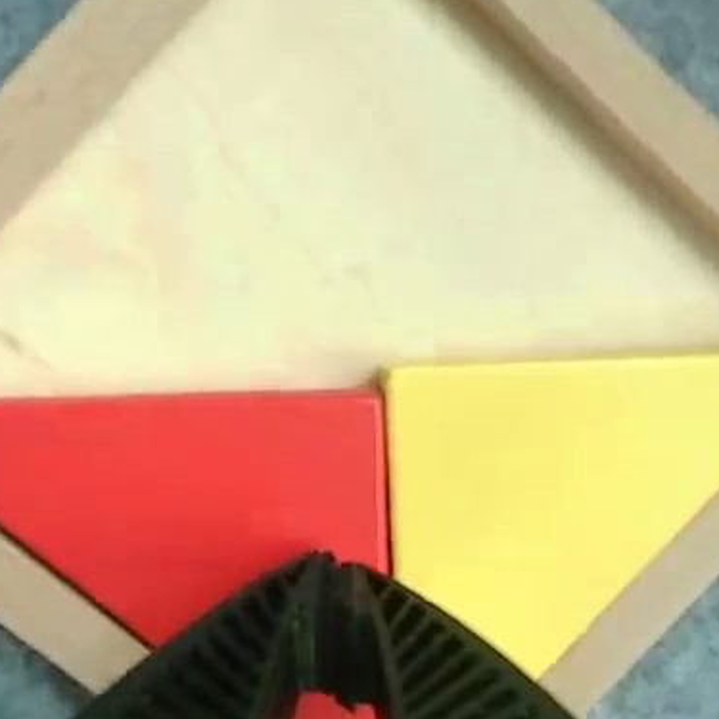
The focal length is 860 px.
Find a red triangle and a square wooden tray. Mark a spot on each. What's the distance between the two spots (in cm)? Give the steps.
Red triangle: pixel (162, 499), depth ≈ 12.0 cm
Square wooden tray: pixel (451, 115), depth ≈ 12.4 cm
Offset in the image plane ≈ 6.8 cm
Depth offset = 12.4 − 12.0 = 0.4 cm
Straight-line distance = √(offset in the image plane² + depth offset²) = √(6.8² + 0.4²) = 6.8 cm
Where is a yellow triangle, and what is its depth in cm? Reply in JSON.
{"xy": [545, 476], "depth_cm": 12.5}
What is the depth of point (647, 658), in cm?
14.0
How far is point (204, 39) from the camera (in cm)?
12.0
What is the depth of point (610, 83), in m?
0.120
